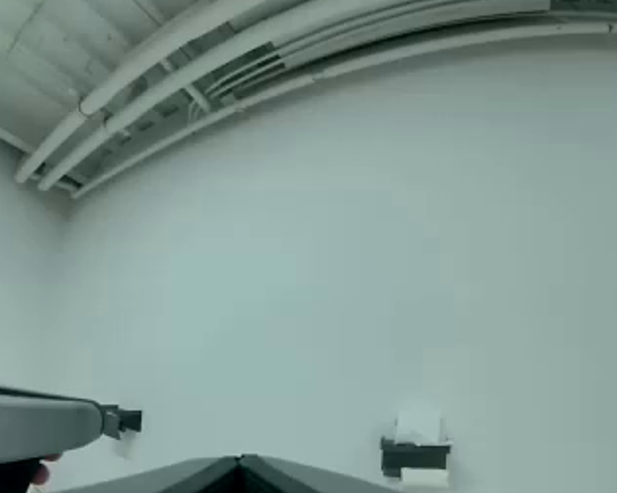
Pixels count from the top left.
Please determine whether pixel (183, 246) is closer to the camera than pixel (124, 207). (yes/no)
Yes
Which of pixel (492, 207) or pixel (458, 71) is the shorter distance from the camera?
Pixel (492, 207)
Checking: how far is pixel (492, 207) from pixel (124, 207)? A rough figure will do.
Approximately 1.9 m
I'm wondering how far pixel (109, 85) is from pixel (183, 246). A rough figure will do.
Approximately 1.0 m
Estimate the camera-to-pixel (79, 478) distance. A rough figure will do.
Approximately 0.9 m
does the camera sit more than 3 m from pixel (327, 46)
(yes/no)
No
